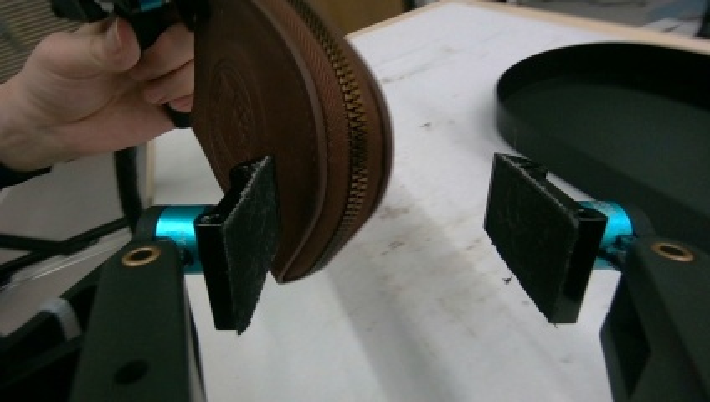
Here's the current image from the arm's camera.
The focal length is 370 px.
The depth of pixel (648, 178) is 23.3 centimeters.
The vector from pixel (555, 349) to pixel (516, 283) has a length of 3.8 centimeters.
Pixel (81, 92) lies at roughly 21.2 centimeters from the camera.
A straight line from pixel (648, 178) to pixel (285, 335) would be 24.8 centimeters long.
Measured from the camera, pixel (617, 238) is 8.1 centimeters away.
The estimated depth of pixel (332, 206) from the camera is 12.2 centimeters.
The camera is separated from pixel (516, 283) by 19.9 centimeters.
